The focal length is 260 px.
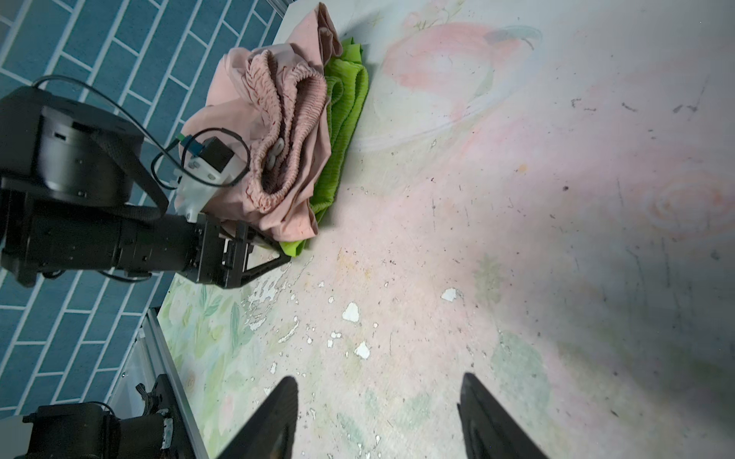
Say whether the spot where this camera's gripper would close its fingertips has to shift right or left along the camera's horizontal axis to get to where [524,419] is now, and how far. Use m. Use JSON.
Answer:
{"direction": "right", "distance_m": 0.093}

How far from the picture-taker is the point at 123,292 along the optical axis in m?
0.540

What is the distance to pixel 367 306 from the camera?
0.244 metres

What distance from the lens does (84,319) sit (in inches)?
20.01

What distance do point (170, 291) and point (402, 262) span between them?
1.826 ft

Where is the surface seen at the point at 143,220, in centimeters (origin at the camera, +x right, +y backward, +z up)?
(-20.7, -23.3, 1.4)

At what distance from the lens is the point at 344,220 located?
29.1cm

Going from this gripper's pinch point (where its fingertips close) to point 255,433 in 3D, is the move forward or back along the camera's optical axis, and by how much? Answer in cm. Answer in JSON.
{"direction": "back", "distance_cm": 2.7}

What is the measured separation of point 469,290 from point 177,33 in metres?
0.660

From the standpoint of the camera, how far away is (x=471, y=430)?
0.263 ft

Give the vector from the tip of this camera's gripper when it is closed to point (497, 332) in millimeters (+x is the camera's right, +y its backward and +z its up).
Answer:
(86, -83, -11)

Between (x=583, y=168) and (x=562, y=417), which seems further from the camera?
(x=583, y=168)

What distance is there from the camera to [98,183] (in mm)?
192

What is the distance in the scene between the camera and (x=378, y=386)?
0.218 meters

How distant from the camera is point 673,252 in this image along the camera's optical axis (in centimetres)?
13.9

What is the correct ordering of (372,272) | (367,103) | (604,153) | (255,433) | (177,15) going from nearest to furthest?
1. (255,433)
2. (604,153)
3. (372,272)
4. (367,103)
5. (177,15)

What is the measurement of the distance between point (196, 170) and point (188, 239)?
0.215 feet

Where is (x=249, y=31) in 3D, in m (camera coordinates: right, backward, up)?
(-0.270, -0.563, 0.419)

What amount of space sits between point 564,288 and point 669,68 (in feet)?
0.472

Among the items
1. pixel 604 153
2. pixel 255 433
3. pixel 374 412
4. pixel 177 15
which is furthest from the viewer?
pixel 177 15

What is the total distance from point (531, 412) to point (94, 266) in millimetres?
348

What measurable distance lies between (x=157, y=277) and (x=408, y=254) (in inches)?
24.36

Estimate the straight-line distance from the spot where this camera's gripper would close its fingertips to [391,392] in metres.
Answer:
0.135

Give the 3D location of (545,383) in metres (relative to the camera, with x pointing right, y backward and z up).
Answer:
(0.103, -0.156, -0.082)

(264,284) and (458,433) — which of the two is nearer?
(458,433)

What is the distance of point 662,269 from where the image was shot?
140 mm

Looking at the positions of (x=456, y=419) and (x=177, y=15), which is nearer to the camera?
(x=456, y=419)
